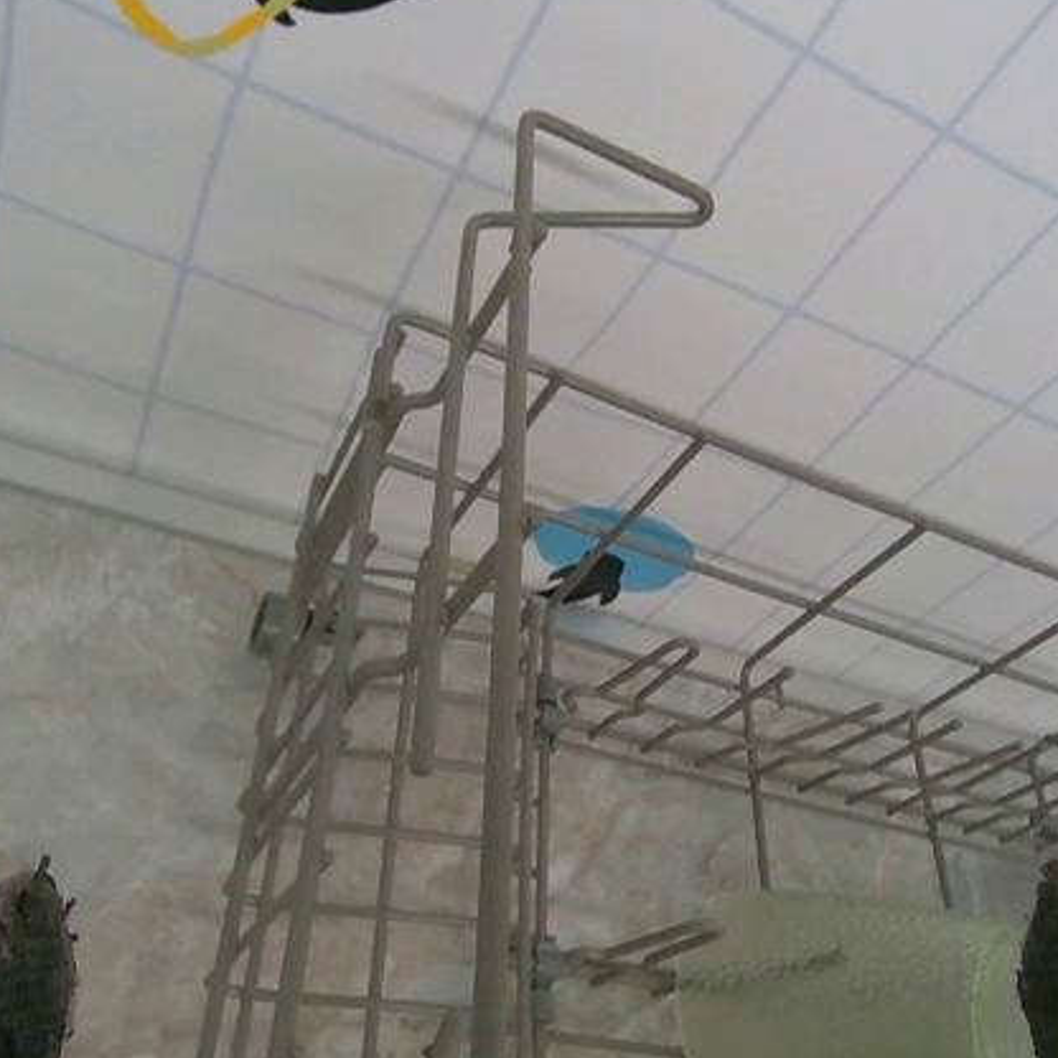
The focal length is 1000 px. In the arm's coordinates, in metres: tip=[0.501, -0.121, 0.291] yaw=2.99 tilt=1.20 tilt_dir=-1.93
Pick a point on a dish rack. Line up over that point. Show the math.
Dish rack: pixel (423, 942)
Going straight down, the gripper lands: below the image
Error right in the image ≈ 0.094 m
Error up in the image ≈ 0.096 m
Image right, in the arm's axes = (cos(yaw), sin(yaw)) = (cos(2.99), sin(2.99)) = (-0.989, 0.151)
Image up, in the arm's axes = (-sin(yaw), cos(yaw)) = (-0.151, -0.989)
Move = error right × image right + error up × image up = 0.094 × (-0.989, 0.151) + 0.096 × (-0.151, -0.989) = (-0.107, -0.081) m
Target = tip + move = (0.501, -0.121) + (-0.107, -0.081) = (0.394, -0.202) m
Length of the move = √((-0.107)² + (-0.081)²) = 0.134 m
Already lined up (within 0.02 m)? 0.134 ≥ 0.02, so no
